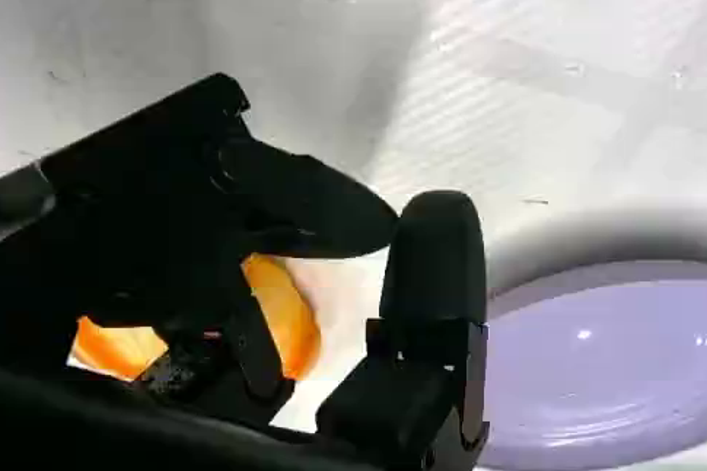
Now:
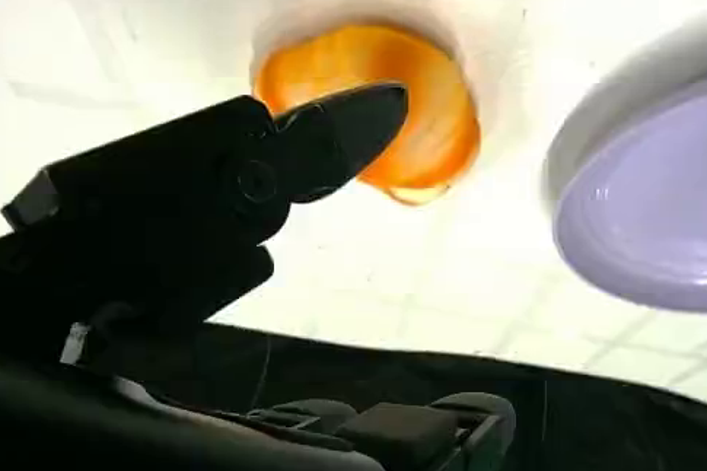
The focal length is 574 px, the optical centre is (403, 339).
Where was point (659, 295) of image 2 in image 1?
[518, 460]
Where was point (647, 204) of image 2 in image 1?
[494, 381]
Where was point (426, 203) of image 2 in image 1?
hidden
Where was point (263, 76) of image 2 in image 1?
hidden
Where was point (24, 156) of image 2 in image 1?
out of view
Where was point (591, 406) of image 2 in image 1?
out of view
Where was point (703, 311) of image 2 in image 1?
out of view
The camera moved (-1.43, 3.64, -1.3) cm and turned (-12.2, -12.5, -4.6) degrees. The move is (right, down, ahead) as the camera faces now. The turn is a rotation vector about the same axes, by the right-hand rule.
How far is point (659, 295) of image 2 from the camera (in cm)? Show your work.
Same point in image 1: (518, 460)
Lens distortion: small
With the camera's turn undone = (518, 460) rotated by (12.2, 12.5, 4.6) degrees = (646, 354)
Parallax in y = 354 − 295 = 59 px
Pixels from centre = 354 − 339 = 15 px
Depth = (focal length × move down − pixels from centre × move ahead) / parallax = (574 × 3.64 − 15 × (-1.3)) / 59 = (2089.36 − (-19.5)) / 59 = 2108.86 / 59 = 35.7 cm
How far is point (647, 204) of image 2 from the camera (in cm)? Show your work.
Same point in image 1: (494, 381)
Lens distortion: small
With the camera's turn undone = (494, 381) rotated by (12.2, 12.5, 4.6) degrees = (632, 270)
Parallax in y = 270 − 204 = 66 px
Pixels from centre = 270 − 339 = -69 px
Depth = (focal length × move down − pixels from centre × move ahead) / parallax = (574 × 3.64 − (-69) × (-1.3)) / 66 = (2089.36 − 89.7) / 66 = 1999.66 / 66 = 30.3 cm
